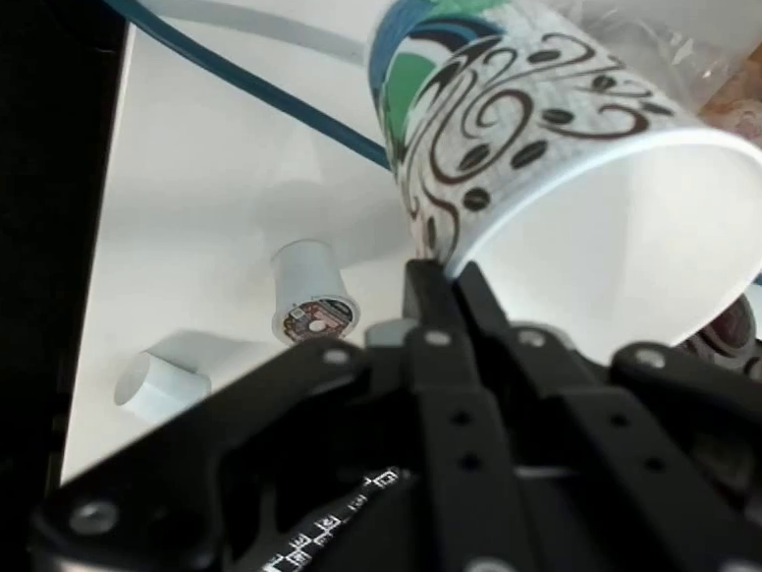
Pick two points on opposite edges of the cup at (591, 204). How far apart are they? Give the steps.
Physical span ≈ 12.5 cm
Edges: (367, 54), (732, 299)
Span in pixels = √((732 - 367)² + (299 - 54)²) = 440 px
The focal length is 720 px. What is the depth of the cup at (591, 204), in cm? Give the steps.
Distance = focal length × physical span / span in pixels = 720 × 12.5 / 440 = 20.5 cm
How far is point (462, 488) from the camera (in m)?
0.083
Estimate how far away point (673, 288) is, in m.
0.195
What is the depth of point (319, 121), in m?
0.328
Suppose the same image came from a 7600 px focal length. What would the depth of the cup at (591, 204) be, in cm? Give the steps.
Distance = focal length × physical span / span in pixels = 7600 × 12.5 / 440 = 215.9 cm
